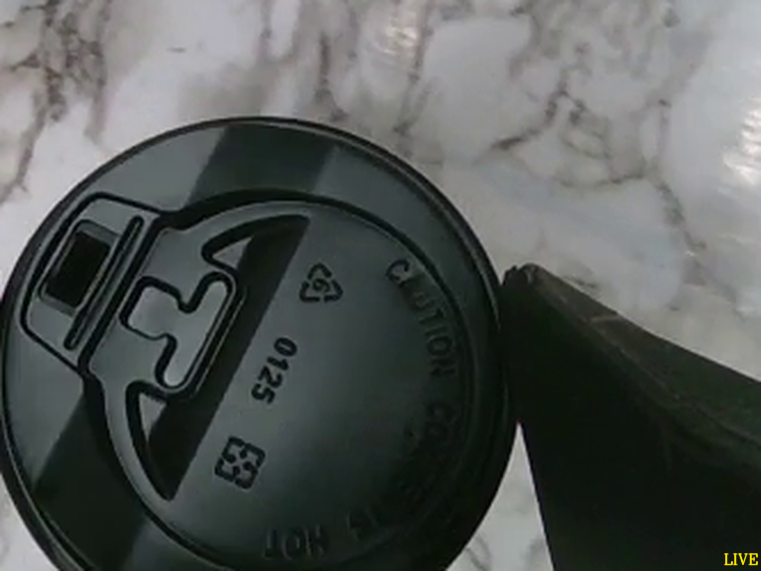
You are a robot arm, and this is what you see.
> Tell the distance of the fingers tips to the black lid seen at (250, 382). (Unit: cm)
2.0
